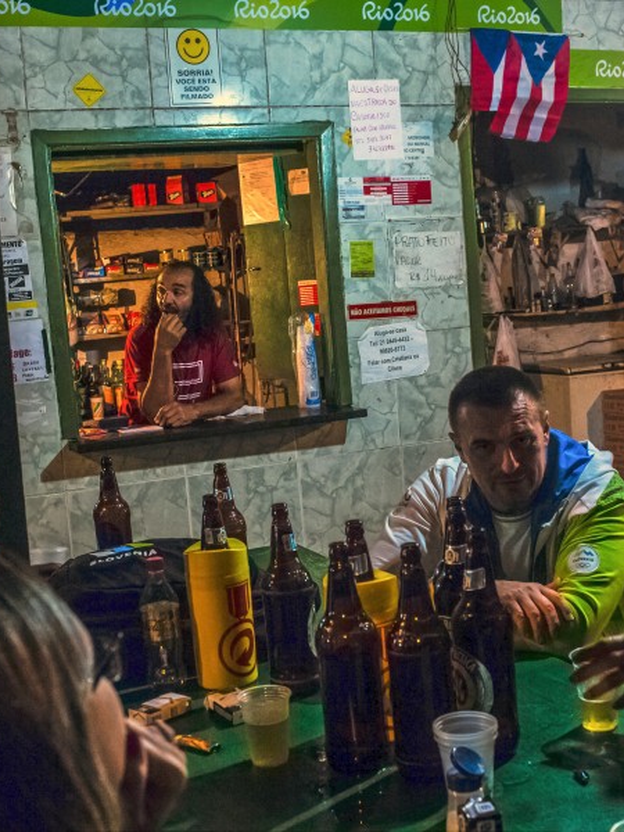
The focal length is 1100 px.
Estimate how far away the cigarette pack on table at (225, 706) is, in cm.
235.7
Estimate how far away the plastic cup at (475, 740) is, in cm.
180.2
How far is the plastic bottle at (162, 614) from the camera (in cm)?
261.3
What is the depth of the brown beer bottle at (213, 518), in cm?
252.7
